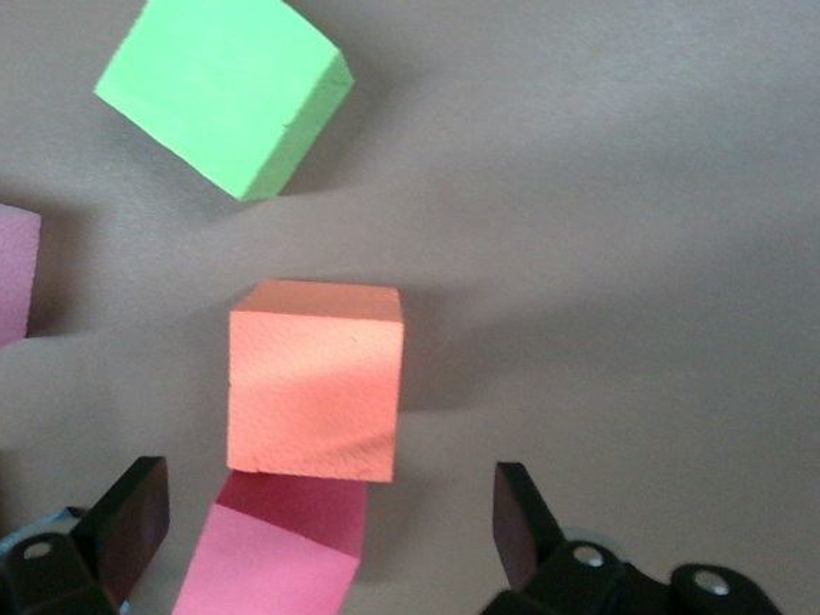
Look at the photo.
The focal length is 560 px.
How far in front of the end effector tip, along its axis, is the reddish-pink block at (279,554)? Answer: approximately 0.040 m
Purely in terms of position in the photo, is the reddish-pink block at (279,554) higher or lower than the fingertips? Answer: lower
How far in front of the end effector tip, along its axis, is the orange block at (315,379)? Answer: approximately 0.031 m
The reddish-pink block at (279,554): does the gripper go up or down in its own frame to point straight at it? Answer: down
